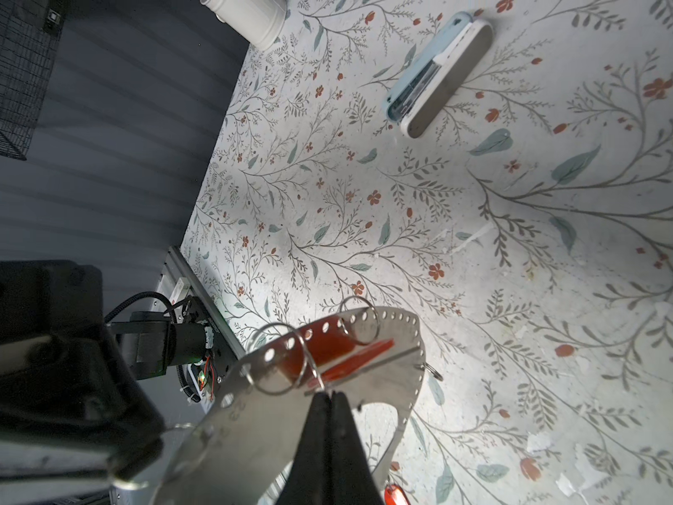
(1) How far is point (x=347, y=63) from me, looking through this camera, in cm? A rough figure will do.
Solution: 38 centimeters.
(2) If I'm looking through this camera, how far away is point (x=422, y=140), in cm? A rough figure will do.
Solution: 29 centimeters, roughly.
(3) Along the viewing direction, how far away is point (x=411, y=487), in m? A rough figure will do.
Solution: 0.25 meters from the camera.
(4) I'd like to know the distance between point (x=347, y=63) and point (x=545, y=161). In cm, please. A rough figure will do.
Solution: About 28 centimeters, straight-line.
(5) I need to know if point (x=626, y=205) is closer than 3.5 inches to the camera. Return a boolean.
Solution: False
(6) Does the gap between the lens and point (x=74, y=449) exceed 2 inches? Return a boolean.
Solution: True
